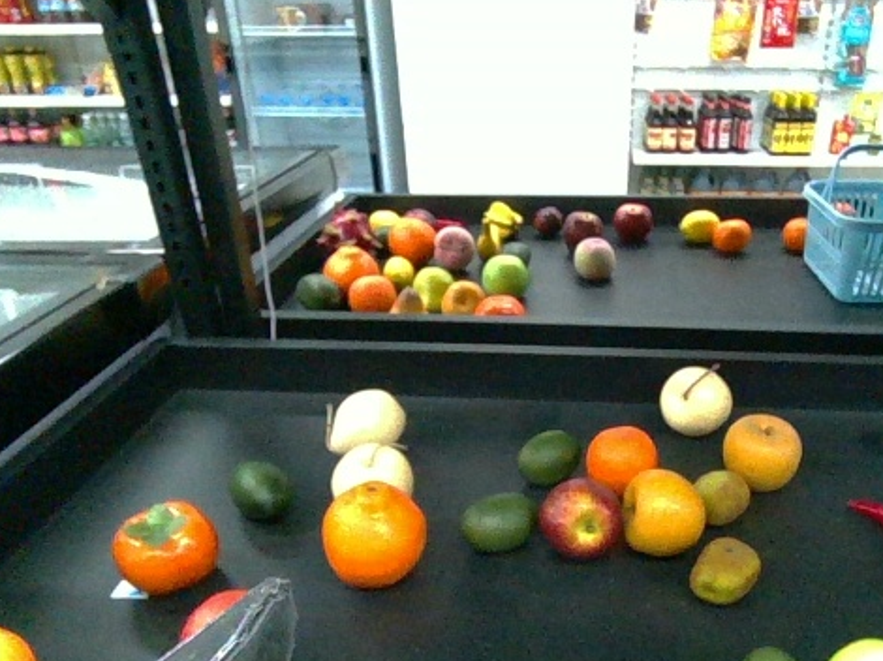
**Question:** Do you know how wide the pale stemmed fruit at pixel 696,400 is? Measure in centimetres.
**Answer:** 9.0cm.

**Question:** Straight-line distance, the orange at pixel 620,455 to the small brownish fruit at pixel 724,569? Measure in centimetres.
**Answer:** 17.0cm.

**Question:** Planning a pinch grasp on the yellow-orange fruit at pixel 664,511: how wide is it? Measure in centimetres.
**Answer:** 8.0cm.

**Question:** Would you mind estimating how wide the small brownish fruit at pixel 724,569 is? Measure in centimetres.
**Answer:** 5.8cm.

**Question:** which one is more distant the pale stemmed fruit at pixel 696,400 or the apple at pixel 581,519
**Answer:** The pale stemmed fruit.

